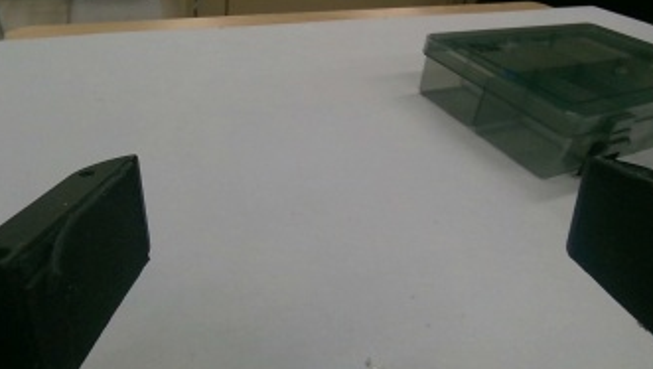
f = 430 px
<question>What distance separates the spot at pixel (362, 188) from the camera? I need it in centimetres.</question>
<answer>24 centimetres</answer>
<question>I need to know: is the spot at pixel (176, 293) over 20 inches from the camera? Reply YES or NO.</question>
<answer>NO</answer>
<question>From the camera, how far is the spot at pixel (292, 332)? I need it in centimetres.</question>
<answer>17 centimetres</answer>
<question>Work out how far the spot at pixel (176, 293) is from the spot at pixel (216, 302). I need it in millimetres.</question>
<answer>17 millimetres</answer>
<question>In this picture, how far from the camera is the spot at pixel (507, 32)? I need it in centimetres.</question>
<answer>35 centimetres</answer>
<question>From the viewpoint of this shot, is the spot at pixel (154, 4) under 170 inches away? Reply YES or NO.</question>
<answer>YES</answer>
